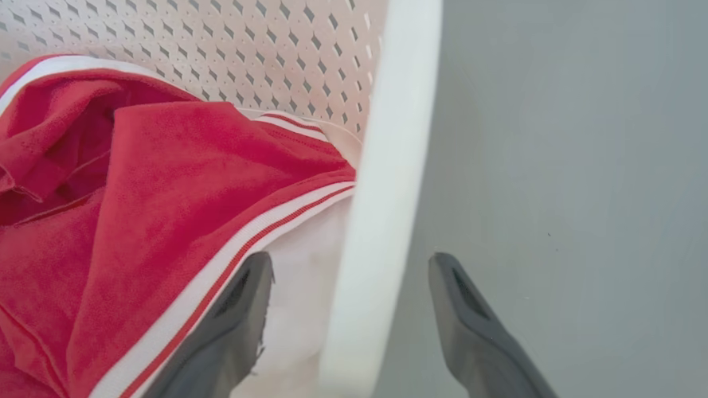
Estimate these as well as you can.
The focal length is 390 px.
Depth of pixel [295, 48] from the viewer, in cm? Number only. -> 19.3
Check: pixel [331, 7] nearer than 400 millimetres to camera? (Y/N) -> Y
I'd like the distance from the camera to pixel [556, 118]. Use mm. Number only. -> 237
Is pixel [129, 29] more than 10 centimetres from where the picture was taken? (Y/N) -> Y
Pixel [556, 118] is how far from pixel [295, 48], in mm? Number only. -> 155
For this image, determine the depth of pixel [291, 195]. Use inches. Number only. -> 6.0
